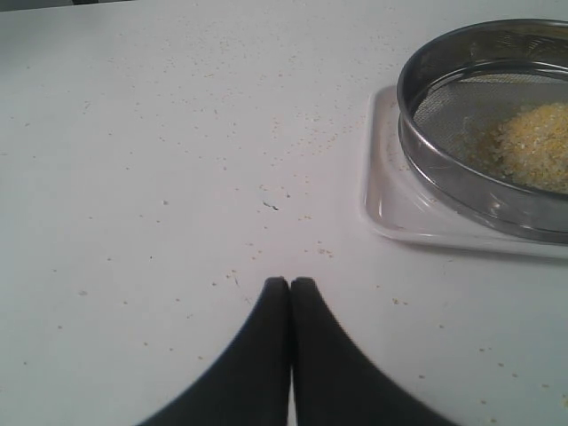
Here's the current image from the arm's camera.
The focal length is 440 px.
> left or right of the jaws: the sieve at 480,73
right
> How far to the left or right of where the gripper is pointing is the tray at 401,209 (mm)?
84 right
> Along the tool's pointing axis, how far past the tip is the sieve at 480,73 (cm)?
31.6
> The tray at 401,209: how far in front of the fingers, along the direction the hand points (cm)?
19.1
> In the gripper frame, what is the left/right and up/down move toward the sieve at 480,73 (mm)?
179 right, 33 up
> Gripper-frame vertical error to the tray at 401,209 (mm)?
49 down
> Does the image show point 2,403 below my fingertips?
yes
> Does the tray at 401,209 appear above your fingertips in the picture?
yes
